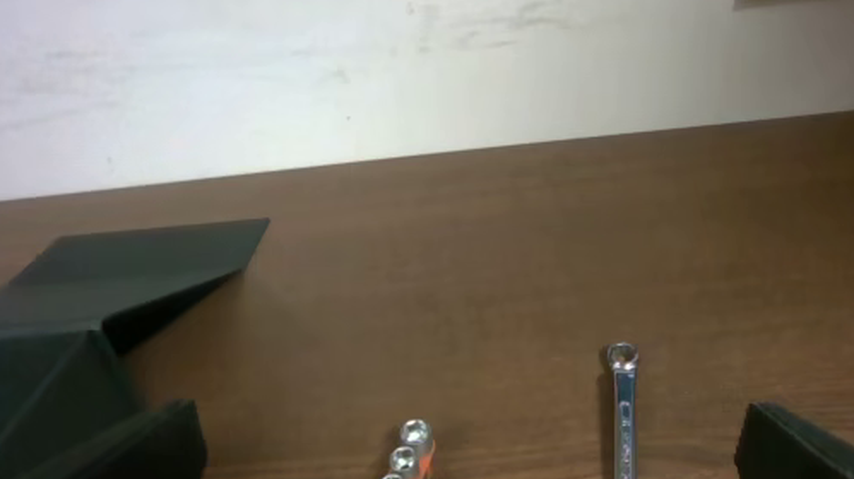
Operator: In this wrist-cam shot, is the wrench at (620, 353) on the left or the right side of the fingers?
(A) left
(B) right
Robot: (B) right
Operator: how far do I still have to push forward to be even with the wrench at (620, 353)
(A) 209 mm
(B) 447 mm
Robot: (A) 209 mm
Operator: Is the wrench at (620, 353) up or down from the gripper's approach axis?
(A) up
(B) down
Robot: (B) down
